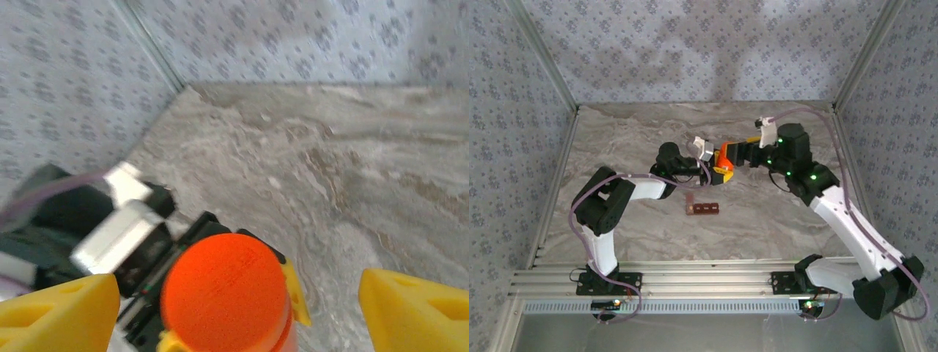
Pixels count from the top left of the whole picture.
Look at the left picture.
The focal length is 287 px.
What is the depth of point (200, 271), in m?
0.115
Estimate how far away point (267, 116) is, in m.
0.621
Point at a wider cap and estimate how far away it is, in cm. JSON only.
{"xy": [223, 294], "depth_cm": 10.7}
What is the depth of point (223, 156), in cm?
60.2
